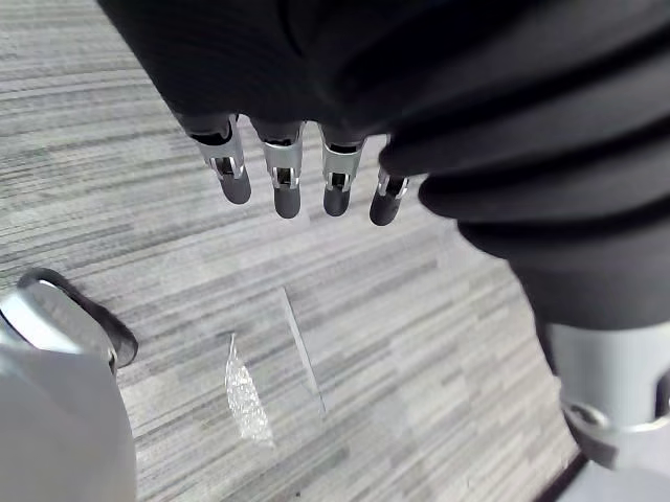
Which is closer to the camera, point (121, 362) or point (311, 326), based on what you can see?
point (121, 362)

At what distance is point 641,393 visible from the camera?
0.100m

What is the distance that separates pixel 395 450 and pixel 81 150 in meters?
0.903

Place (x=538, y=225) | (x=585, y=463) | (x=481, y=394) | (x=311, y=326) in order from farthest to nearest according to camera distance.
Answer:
(x=585, y=463) > (x=481, y=394) > (x=311, y=326) > (x=538, y=225)

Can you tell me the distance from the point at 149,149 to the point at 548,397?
1.451m

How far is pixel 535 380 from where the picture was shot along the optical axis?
114.2cm

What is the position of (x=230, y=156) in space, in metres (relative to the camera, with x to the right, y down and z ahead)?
(-0.048, -0.044, 0.134)

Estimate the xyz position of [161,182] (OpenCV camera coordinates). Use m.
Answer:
(-0.327, -0.140, 0.565)

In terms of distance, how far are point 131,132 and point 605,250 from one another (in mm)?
674

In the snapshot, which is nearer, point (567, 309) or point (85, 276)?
point (567, 309)

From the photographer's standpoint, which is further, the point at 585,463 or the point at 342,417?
the point at 585,463

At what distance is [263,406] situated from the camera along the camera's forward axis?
2.098 feet

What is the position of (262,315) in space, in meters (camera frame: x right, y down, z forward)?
(-0.169, 0.112, 0.646)

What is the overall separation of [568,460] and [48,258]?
169.4 centimetres

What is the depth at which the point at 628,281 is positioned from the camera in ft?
0.248

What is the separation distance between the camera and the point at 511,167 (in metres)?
0.066

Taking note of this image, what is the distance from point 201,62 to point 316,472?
0.799 metres

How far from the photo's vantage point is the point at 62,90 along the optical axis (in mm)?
499

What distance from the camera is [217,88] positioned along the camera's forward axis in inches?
3.01

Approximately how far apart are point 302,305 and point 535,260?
634 mm

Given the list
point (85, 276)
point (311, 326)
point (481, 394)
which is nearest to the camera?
point (85, 276)

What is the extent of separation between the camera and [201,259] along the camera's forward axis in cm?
59.3

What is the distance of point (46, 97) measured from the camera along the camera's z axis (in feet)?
1.600
